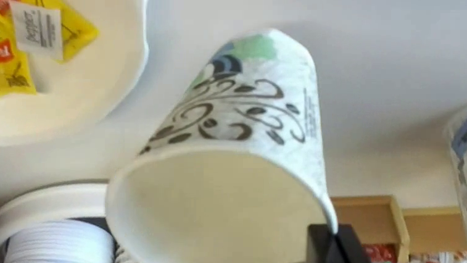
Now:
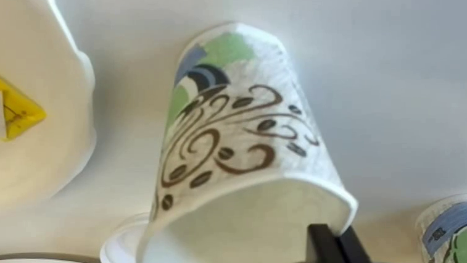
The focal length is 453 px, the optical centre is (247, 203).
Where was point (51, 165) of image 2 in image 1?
[104, 84]
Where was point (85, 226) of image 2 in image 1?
[132, 149]
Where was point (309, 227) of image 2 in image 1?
moved
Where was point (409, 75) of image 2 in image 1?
out of view
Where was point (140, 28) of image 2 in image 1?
out of view
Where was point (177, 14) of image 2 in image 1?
out of view
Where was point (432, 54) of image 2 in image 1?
out of view
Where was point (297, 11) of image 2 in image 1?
out of view
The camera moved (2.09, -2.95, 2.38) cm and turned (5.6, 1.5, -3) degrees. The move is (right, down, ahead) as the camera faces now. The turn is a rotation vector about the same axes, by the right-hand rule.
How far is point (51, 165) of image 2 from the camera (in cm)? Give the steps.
Same point in image 1: (104, 84)
Lens distortion: small
Corrected for the turn = (104, 84) rotated by (-5.6, -1.5, 3) degrees = (99, 122)
Disparity in x = 99 - 51 = 48 px
Pixels from centre = 99 - 247 = -148 px
Depth = (focal length * move right - pixels from centre * move ahead) / disparity = (453 * 2.09 - (-148) * 2.38) / 48 = (946.77 - (-352.24)) / 48 = 1299.01 / 48 = 27.1 cm
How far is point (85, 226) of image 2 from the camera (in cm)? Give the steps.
Same point in image 1: (132, 149)
Lens distortion: small
Corrected for the turn = (132, 149) rotated by (-5.6, -1.5, 3) degrees = (122, 187)
Disparity in y = 187 - 226 = -39 px
Pixels from centre = 187 - 203 = -16 px
Depth = (focal length * move down - pixels from centre * move ahead) / disparity = (453 * (-2.95) - (-16) * 2.38) / (-39) = (-1336.35 - (-38.08)) / (-39) = -1298.27 / (-39) = 33.3 cm
